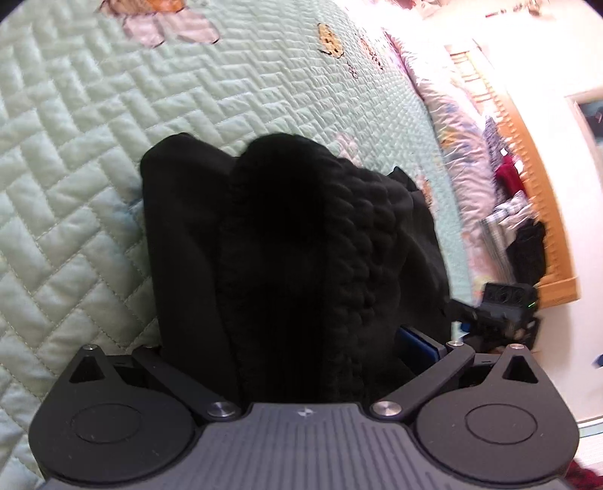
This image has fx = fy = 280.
Question: How far is point (74, 230) from where the picture was taken? Reply in plain English.
Answer: That's 7.8 centimeters.

Question: Compute the depth of point (120, 234) in camera coordinates. Reply in plain English.
Answer: The camera is 9.5 centimeters from point (120, 234).

Question: Judging from the image, how far is point (309, 37) from point (151, 377)? Reply in plain English.
Answer: That's roughly 34.0 centimeters.

Question: Point (309, 37) and point (132, 200): which of them is farther from the lens? Reply in plain English.
Answer: Point (309, 37) is further.

Question: For point (328, 56) and point (151, 377), whose distance to the camera is larger? Reply in plain English.
Answer: Farther: point (328, 56)

Question: Looking at this photo, what's the depth of point (121, 371)? Reply in plain English.
Answer: 7.6 centimeters or so.

